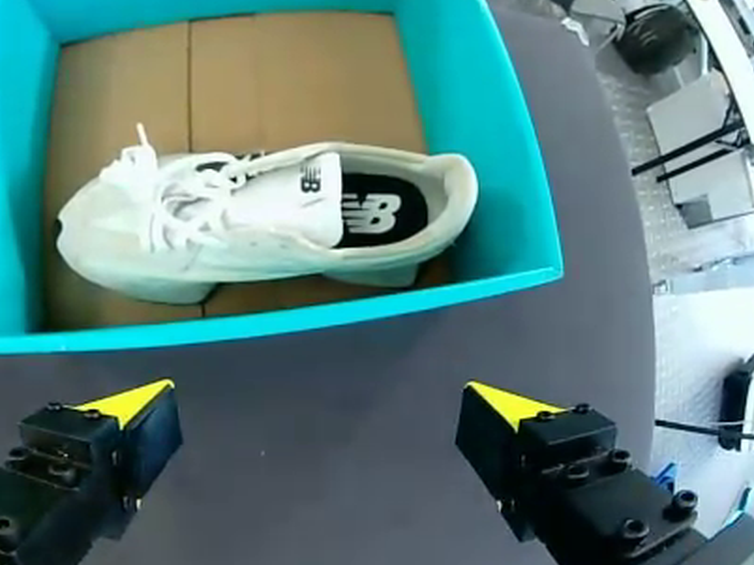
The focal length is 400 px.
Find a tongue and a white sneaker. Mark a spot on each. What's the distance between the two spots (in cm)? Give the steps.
Tongue: at (297, 198), depth ≈ 21.2 cm
White sneaker: at (164, 229), depth ≈ 22.0 cm
Difference across the image ≈ 8.1 cm
Depth difference = 22.0 - 21.2 = 0.8 cm
Total distance = √(difference across the image² + depth difference²) = √(8.1² + 0.8²) = 8.1 cm
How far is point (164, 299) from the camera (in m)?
0.268
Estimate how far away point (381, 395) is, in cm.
31.1
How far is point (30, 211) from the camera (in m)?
0.266
